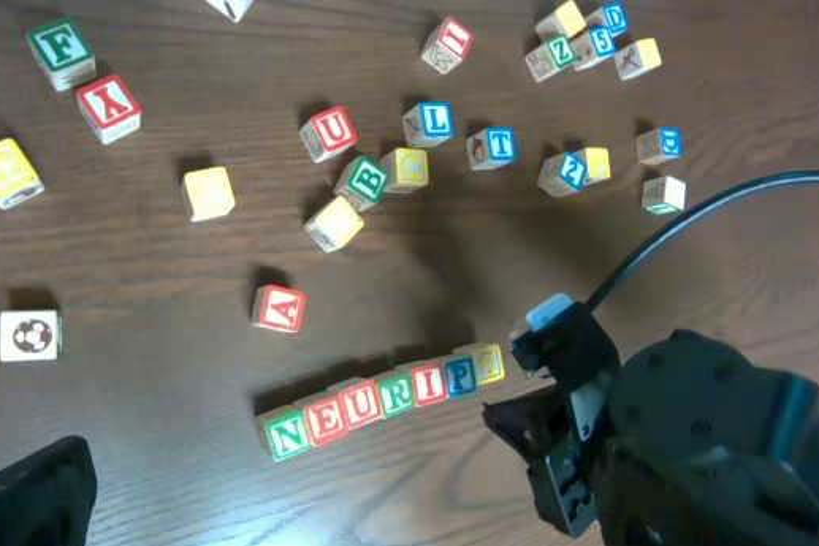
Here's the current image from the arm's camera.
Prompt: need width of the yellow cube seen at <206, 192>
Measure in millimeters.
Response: 32

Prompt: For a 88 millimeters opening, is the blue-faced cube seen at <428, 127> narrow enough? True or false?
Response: true

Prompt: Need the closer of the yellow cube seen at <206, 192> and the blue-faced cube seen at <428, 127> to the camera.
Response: yellow cube

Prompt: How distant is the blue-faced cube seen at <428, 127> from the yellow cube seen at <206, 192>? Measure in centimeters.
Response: 19.7

